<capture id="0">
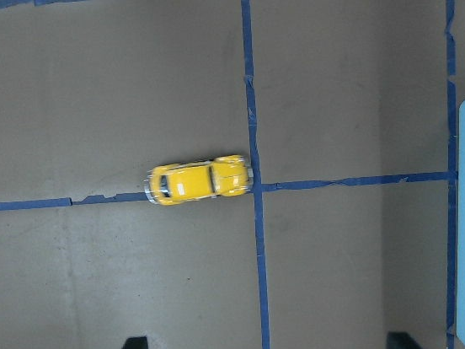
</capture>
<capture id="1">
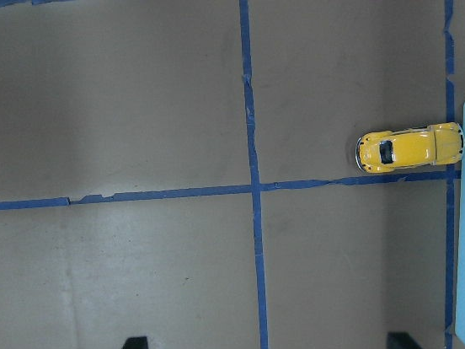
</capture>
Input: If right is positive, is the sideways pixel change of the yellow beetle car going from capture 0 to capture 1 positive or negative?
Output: Positive
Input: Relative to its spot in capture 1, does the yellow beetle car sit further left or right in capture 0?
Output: Left
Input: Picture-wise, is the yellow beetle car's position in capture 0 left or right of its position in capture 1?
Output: Left
